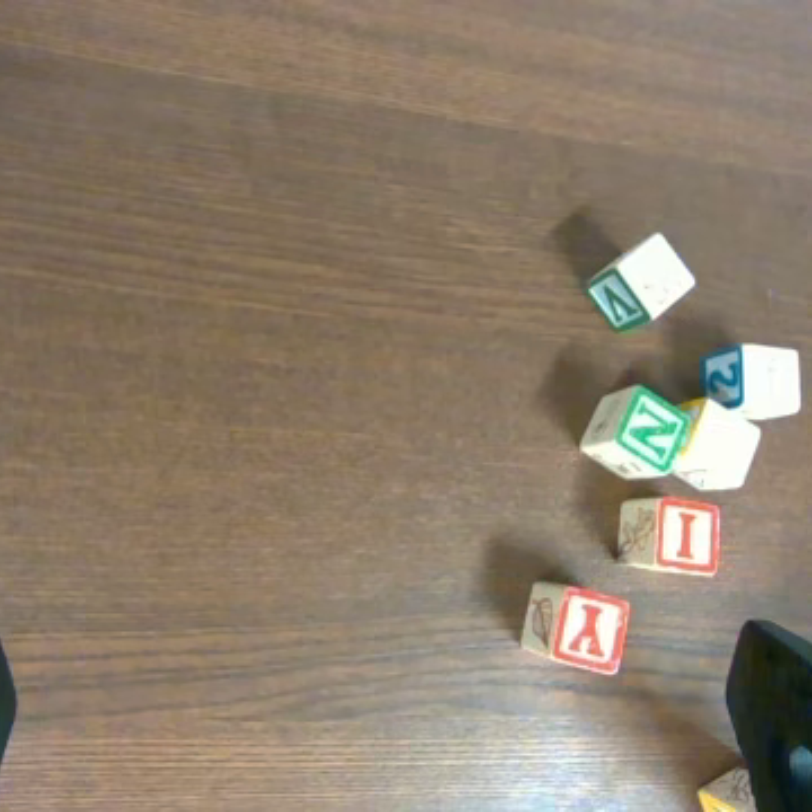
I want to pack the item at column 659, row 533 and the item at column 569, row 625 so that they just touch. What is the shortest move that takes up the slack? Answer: ~0.02 m
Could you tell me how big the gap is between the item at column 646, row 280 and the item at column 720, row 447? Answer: ~0.04 m
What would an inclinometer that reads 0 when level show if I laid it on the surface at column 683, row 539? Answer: ~1°
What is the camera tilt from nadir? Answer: ~18°
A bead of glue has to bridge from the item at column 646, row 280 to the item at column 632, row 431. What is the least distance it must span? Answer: ~0.03 m
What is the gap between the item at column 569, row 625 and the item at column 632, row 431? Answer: ~0.06 m
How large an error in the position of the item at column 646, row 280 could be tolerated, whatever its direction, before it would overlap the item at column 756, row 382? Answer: ~0.03 m
